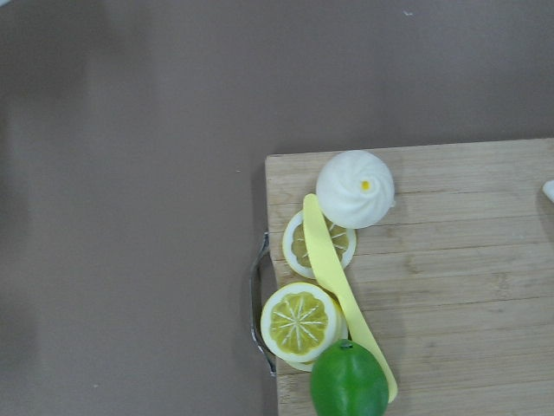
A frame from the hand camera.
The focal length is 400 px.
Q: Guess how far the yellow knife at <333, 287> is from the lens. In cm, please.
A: It's roughly 31.4 centimeters from the lens.
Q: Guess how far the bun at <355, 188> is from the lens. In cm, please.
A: It's roughly 28.9 centimeters from the lens.
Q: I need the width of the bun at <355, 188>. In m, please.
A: Looks like 0.057 meters.
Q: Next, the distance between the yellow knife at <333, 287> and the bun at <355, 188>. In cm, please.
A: About 8.1 centimeters apart.
